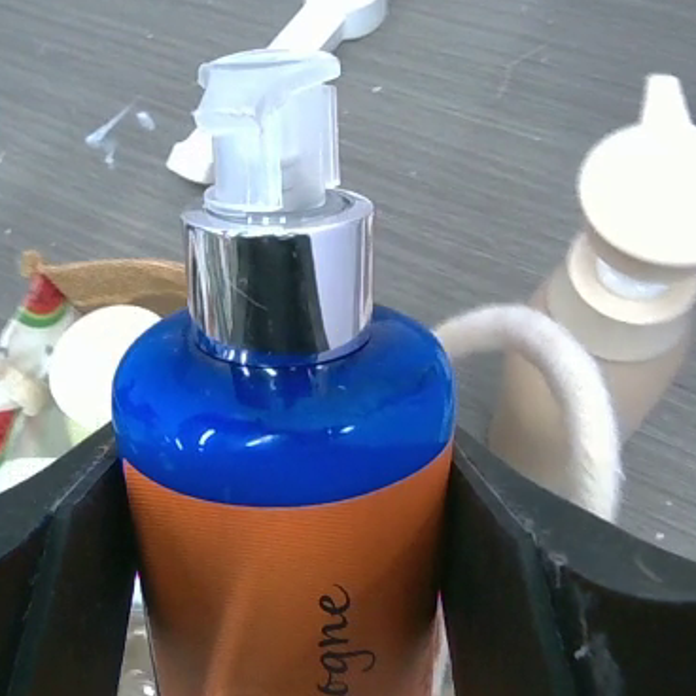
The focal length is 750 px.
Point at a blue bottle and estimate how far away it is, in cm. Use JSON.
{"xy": [284, 411], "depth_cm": 10.3}
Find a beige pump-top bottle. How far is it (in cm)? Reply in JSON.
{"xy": [672, 195], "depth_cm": 20.3}
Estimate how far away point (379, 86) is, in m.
0.502
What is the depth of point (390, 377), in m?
0.109
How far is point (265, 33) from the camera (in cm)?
53.9
